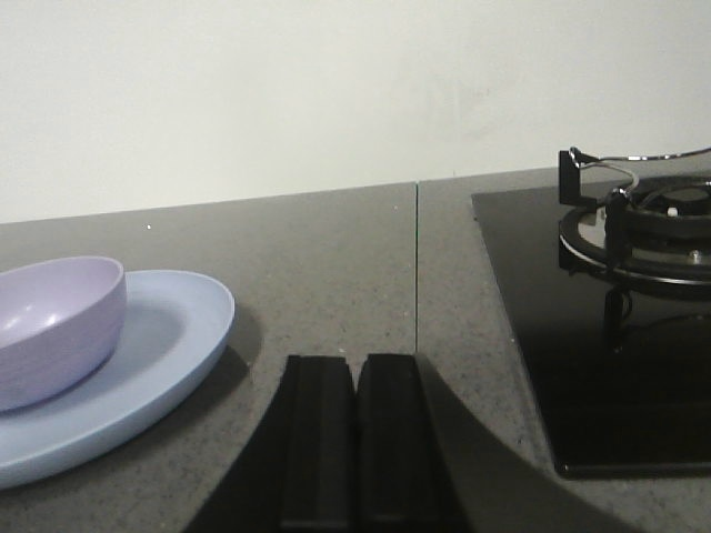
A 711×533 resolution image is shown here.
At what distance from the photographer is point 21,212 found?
2.620 feet

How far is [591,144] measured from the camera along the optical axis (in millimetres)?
671

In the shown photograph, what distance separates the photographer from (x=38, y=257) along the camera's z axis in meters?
0.628

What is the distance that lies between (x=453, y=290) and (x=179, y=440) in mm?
215

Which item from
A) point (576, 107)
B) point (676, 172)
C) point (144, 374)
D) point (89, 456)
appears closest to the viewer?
point (89, 456)

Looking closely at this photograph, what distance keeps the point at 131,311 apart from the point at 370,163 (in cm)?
38.2

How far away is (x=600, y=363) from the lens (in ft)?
0.976

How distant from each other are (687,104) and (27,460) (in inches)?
27.86

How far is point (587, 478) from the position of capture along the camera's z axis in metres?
0.235

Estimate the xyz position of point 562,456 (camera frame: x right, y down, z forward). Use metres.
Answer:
(0.090, 0.091, 0.242)

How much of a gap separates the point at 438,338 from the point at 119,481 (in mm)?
194

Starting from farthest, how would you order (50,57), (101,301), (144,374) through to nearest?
1. (50,57)
2. (144,374)
3. (101,301)

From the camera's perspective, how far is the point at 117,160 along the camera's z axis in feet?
2.467

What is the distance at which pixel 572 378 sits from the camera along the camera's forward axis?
11.41 inches

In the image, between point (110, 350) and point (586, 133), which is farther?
point (586, 133)

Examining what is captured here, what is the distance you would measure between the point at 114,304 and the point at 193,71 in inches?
17.51

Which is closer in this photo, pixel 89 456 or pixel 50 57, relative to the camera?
pixel 89 456

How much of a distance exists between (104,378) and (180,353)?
47mm

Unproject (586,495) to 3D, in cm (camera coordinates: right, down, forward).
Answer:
(9.5, 10.2, 22.9)

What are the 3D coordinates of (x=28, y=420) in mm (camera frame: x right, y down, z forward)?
(-186, 98, 317)

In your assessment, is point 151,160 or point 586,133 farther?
point 151,160

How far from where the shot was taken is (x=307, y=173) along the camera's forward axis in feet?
2.392

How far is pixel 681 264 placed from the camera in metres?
0.360
